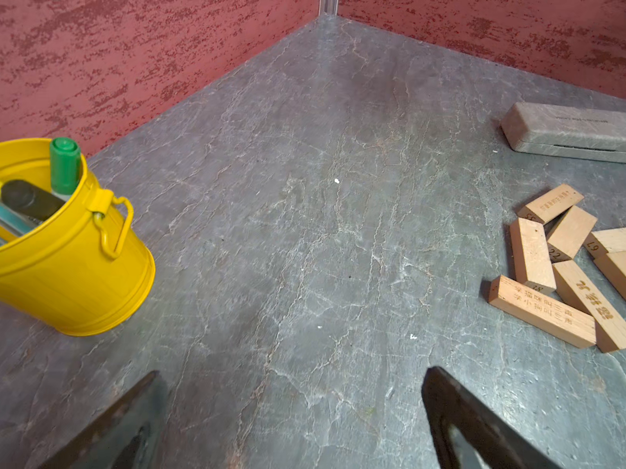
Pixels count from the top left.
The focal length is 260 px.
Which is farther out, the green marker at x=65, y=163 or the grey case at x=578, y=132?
The grey case
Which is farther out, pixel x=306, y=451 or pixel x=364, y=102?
Pixel x=364, y=102
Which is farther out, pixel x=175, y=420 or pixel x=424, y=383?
Pixel x=175, y=420
